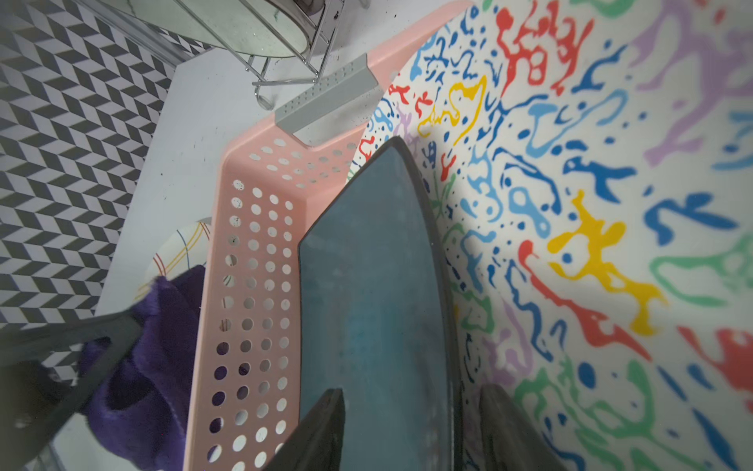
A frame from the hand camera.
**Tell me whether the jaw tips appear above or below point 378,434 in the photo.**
above

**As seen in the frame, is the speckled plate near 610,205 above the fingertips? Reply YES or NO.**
YES

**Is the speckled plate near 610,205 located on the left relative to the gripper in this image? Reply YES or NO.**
NO

